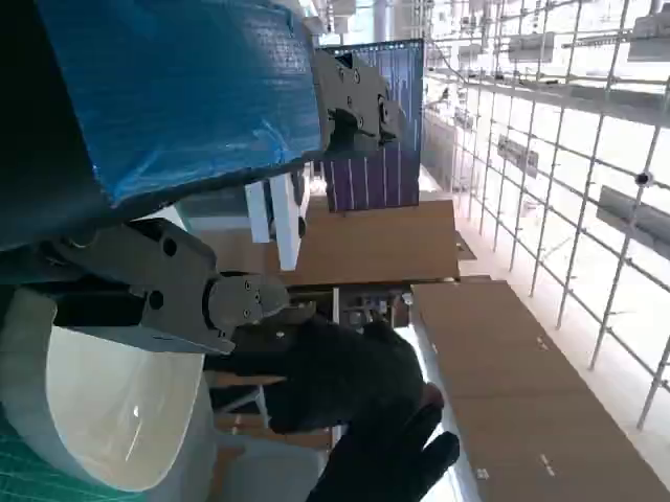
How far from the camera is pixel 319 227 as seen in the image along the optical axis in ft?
10.472

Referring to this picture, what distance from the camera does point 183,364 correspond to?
1.379ft

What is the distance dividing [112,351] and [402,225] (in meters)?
3.016

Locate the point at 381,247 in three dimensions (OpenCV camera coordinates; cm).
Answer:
(37.4, -4.9, 320.5)

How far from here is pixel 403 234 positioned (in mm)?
3250

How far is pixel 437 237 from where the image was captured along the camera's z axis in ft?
10.767

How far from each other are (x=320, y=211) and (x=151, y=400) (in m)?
2.868

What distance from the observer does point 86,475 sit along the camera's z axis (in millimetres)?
254

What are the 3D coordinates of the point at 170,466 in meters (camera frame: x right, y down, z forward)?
(-0.144, 0.189, 0.360)

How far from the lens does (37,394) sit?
8.82 inches

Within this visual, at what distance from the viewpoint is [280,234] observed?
1.451 meters

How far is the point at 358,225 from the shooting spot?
322.5 cm

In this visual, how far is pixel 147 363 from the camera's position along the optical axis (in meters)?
0.405

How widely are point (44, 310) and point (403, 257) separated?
10.040 feet

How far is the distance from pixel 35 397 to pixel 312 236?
116.14 inches

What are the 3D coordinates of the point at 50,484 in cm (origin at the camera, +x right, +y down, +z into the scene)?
(-18.3, 15.0, 26.3)
